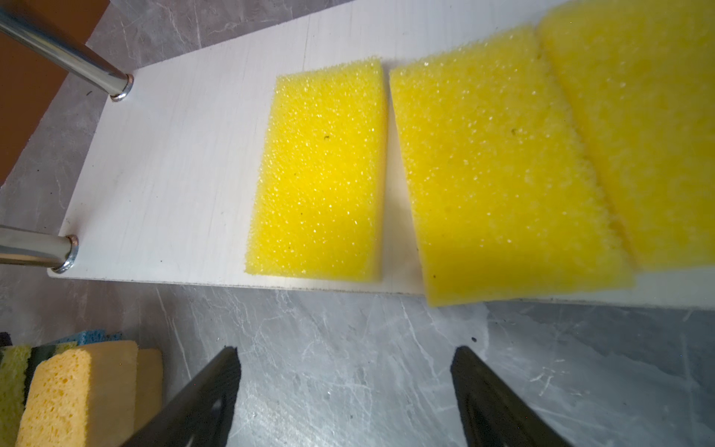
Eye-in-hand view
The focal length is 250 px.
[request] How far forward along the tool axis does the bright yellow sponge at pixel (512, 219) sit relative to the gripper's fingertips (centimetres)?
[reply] 2.6 cm
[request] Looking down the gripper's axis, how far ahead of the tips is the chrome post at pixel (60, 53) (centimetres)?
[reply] 19.1 cm
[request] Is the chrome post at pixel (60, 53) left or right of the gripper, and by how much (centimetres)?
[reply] left 24.4 cm
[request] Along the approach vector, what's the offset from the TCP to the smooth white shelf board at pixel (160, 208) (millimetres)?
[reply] 115 mm
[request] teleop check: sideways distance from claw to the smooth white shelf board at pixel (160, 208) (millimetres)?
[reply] left 143 mm
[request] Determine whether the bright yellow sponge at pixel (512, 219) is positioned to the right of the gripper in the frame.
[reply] yes
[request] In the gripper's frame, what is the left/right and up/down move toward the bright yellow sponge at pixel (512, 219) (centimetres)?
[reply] right 6.6 cm, up 4.2 cm
